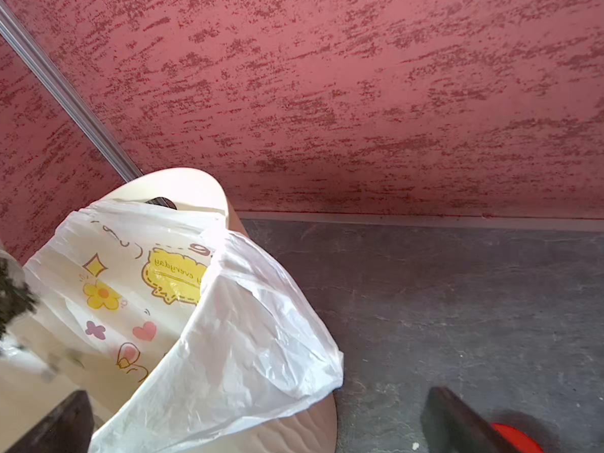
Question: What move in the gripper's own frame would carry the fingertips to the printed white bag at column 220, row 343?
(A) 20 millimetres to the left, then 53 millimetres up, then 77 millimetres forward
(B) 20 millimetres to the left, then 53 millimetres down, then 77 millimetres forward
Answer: B

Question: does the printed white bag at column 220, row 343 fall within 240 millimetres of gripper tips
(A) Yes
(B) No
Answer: A

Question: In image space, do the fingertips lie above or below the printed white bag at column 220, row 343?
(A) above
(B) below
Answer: B

